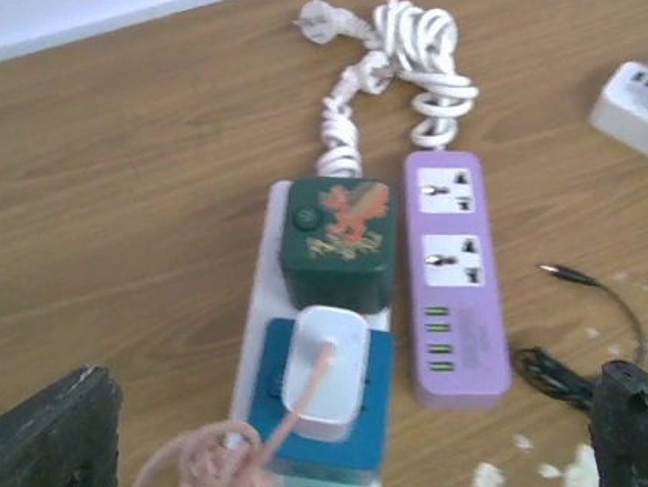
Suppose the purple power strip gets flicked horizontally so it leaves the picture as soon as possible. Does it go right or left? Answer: Right
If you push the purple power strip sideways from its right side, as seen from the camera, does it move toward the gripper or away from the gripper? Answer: Toward the gripper
